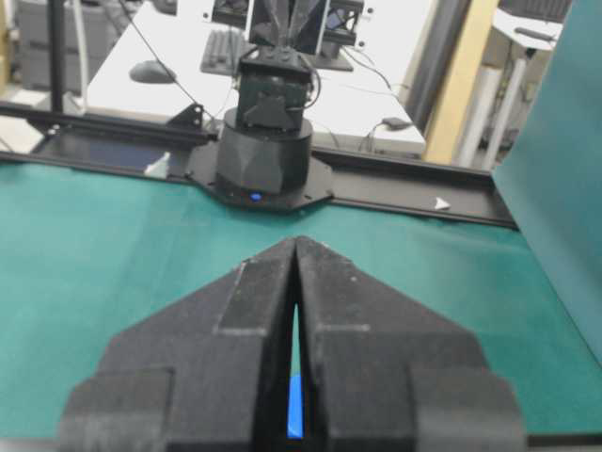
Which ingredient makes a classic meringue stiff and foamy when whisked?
Egg whites.

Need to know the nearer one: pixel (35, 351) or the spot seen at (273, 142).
pixel (35, 351)

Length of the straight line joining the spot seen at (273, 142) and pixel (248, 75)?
8.4cm

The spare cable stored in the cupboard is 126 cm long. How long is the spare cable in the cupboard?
The spare cable is 126 cm long.

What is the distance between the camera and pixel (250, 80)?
67.7cm

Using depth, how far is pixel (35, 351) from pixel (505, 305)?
46.4cm

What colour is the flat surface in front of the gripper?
The surface is green.

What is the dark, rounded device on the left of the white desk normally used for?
Moving a pointer on a computer screen.

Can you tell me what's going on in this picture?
A dark gripper points over a green work surface with a small blue item on it, facing a black robot base and a white desk with computer equipment behind it.

